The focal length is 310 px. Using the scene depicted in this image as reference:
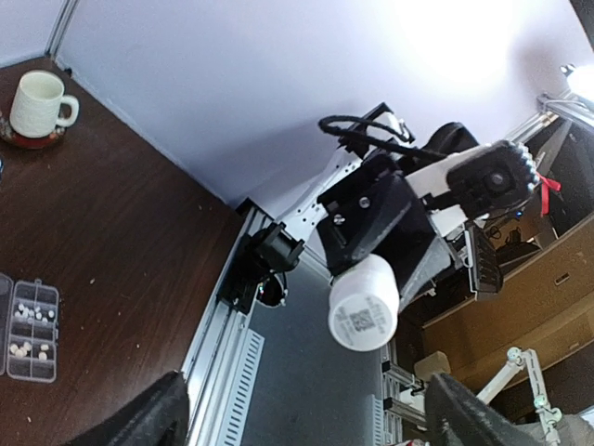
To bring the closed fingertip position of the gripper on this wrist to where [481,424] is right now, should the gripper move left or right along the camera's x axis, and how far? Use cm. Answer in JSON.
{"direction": "right", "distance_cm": 4.5}

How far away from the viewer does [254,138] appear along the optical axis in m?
0.69

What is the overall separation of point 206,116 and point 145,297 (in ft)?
1.42

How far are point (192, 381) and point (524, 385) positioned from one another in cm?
343.1

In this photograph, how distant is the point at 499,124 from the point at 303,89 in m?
0.45

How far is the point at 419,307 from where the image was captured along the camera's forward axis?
127.29 inches

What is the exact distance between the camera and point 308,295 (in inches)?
29.41

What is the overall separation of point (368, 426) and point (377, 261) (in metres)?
0.64

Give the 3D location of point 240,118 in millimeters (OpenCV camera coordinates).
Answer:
(-146, -256, 662)

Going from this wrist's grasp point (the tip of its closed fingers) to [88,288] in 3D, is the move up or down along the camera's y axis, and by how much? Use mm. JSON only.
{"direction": "down", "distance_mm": 29}

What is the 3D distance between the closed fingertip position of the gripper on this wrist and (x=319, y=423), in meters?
0.54

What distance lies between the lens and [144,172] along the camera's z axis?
0.59 m

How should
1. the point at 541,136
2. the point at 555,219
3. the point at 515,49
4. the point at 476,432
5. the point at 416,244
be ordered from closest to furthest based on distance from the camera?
1. the point at 476,432
2. the point at 416,244
3. the point at 515,49
4. the point at 541,136
5. the point at 555,219

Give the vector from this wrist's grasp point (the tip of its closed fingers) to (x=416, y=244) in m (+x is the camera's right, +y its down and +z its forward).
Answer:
(0.071, -0.045, 0.103)

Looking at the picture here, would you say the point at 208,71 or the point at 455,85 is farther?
the point at 208,71

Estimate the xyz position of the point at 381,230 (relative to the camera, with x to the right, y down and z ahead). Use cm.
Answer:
(3.9, -0.1, 15.8)

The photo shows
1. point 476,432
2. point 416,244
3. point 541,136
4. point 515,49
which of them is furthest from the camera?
point 541,136

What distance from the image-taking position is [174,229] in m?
0.57

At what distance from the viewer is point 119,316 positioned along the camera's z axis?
39.2 cm

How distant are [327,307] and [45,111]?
0.75 meters

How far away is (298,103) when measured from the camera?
632mm

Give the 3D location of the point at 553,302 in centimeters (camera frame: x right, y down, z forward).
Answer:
(205.3, 58.0, 198.9)

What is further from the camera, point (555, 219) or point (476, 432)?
point (555, 219)

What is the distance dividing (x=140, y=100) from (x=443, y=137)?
27.74 inches

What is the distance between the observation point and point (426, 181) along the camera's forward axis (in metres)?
0.21

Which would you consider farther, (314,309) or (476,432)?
(314,309)

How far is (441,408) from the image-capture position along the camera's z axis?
0.09m
